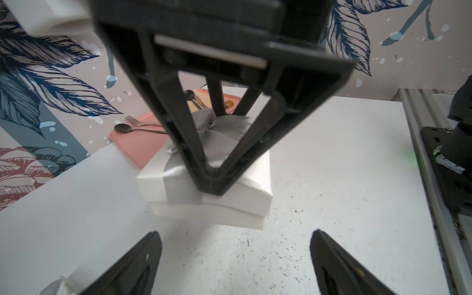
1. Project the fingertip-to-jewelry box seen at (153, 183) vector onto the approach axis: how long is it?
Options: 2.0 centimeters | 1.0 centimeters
1.0 centimeters
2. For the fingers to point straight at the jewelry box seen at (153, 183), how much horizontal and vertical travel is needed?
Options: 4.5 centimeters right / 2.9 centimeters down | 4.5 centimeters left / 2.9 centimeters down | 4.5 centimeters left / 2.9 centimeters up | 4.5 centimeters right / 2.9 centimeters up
4.5 centimeters left / 2.9 centimeters up
